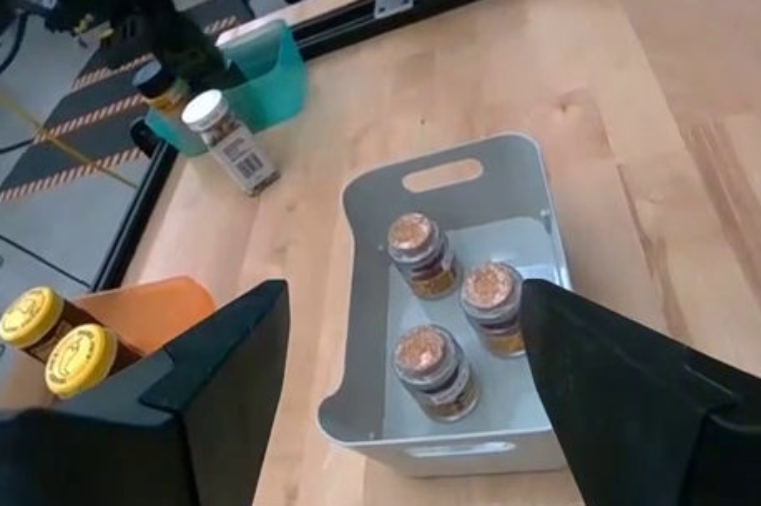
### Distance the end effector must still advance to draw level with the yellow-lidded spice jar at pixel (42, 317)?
Estimated 25.1 cm.

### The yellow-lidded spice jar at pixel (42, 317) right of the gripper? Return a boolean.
false

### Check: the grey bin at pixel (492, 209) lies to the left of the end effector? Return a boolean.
false

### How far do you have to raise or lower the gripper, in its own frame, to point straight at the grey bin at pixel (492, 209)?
The gripper's vertical error to the grey bin at pixel (492, 209), expressed in its own frame, is 7.5 cm down.

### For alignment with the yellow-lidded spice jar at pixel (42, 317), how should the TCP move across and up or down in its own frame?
It's 24.1 cm left and 15.0 cm down in the gripper's frame.

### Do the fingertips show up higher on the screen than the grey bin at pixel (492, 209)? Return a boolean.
False.

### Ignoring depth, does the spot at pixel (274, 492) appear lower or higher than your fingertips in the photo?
The spot at pixel (274, 492) is lower in the photo.

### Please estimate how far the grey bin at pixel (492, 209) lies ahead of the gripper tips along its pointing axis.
27.8 cm from the fingertips.

